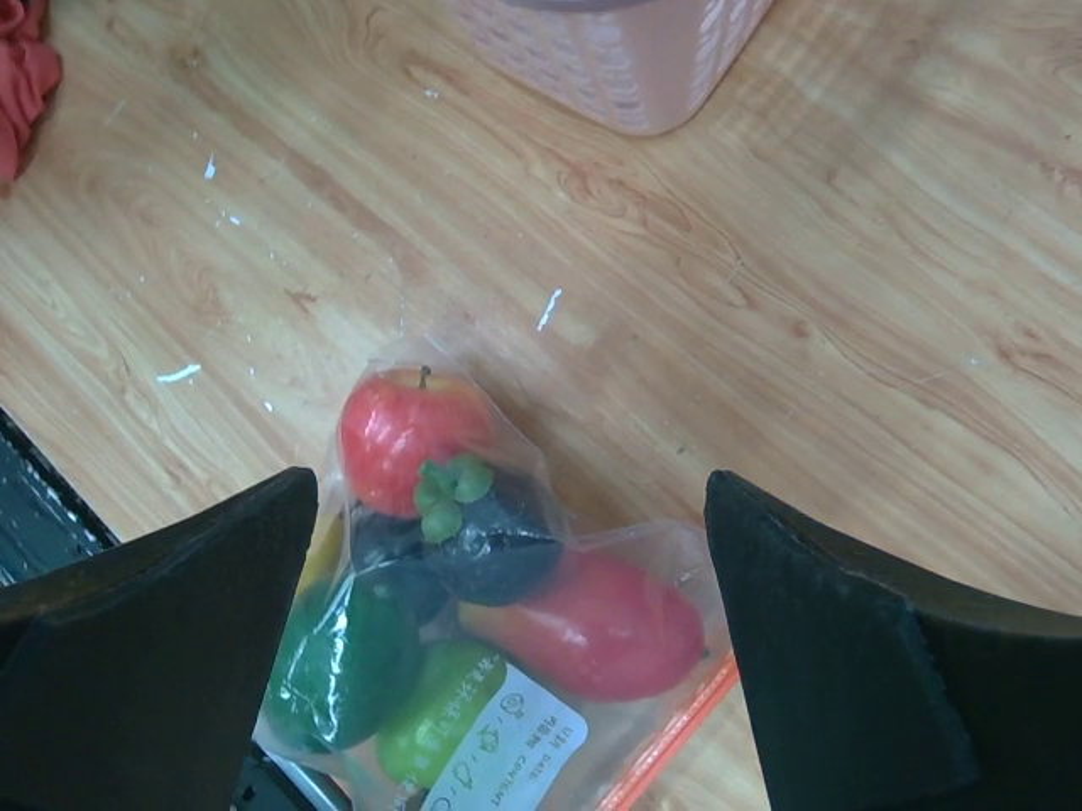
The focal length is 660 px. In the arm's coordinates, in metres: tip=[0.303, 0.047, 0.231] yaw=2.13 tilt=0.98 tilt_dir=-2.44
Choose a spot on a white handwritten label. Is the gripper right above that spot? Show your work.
White handwritten label: at (528, 734)
Spot straight below the gripper: (604, 474)
Gap right in the picture: about -0.029 m
Gap up in the picture: about -0.115 m
Picture right, in the arm's axes = (cos(yaw), sin(yaw)) = (cos(2.13), sin(2.13)) = (-0.531, 0.848)
Picture up, in the arm's axes = (-sin(yaw), cos(yaw)) = (-0.848, -0.531)
Move = gap right * picture right + gap up * picture up = -0.029 * (-0.531, 0.848) + (-0.115) * (-0.848, -0.531) = (0.113, 0.036) m
Target = tip + move = (0.303, 0.047) + (0.113, 0.036) = (0.416, 0.083) m
Length of the move = sqrt(0.113^2 + 0.036^2) = 0.119 m
Lined up (within 0.02 m)? 0.119 >= 0.02, so no
